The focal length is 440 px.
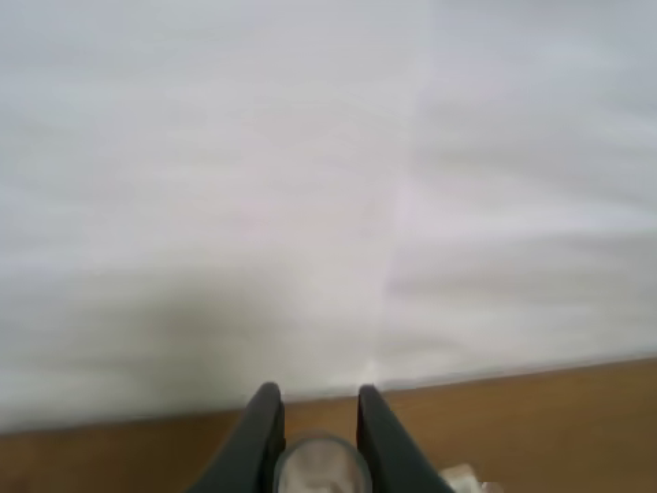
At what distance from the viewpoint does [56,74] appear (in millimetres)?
264

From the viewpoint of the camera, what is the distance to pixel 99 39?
25.6cm

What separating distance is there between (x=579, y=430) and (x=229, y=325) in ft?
1.32

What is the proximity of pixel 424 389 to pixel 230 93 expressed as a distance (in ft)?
1.32

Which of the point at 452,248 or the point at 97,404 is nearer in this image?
the point at 452,248

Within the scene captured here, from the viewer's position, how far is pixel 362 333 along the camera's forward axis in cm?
47.4

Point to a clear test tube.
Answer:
[320, 464]

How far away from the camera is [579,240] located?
43.7 cm

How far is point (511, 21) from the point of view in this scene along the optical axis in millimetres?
289

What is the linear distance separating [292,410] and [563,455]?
294 mm

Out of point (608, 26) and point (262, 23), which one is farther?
point (608, 26)

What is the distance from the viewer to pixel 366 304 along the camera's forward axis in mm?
446

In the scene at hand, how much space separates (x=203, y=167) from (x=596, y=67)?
0.959 feet

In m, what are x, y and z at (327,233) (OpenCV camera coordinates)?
(-0.001, -0.011, 0.380)

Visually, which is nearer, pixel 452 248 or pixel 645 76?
pixel 645 76

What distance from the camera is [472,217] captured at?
394mm

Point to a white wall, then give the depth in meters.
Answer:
[329,178], 0.344 meters

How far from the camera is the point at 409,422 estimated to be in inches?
19.38

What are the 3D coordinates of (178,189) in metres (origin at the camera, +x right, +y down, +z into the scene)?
(-0.112, -0.042, 0.329)
